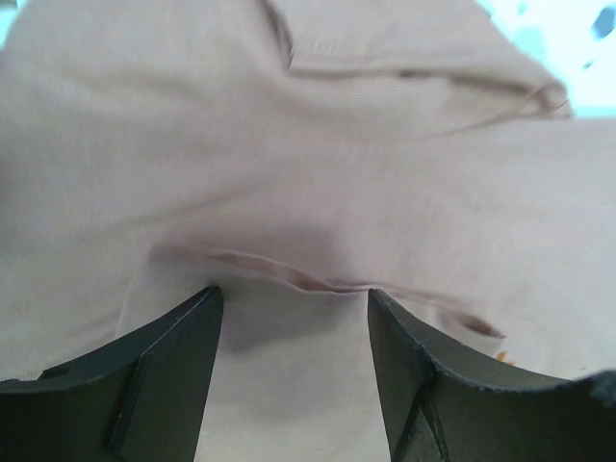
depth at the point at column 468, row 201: 0.177 m
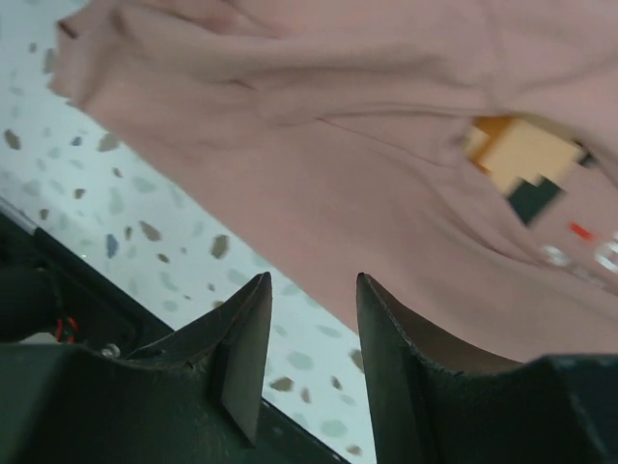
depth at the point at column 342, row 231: 0.242 m
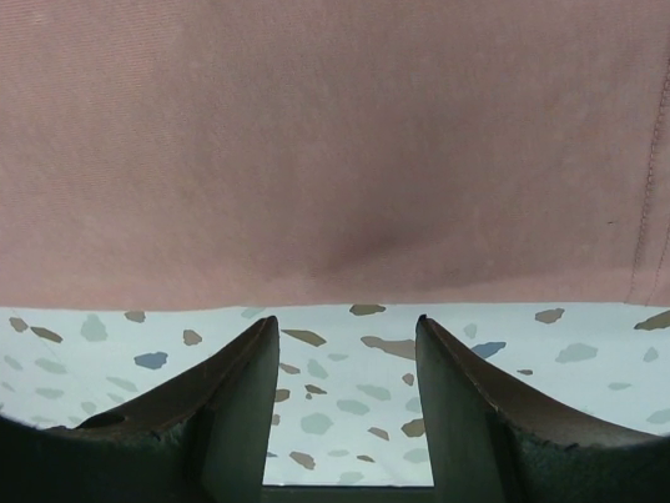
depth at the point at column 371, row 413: 0.232 m
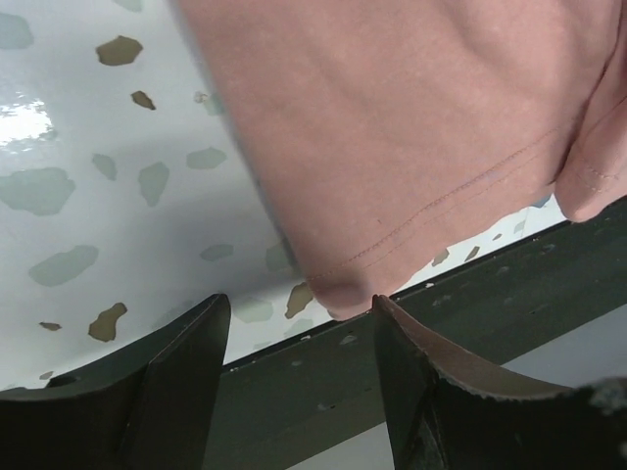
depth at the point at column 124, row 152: 0.106 m
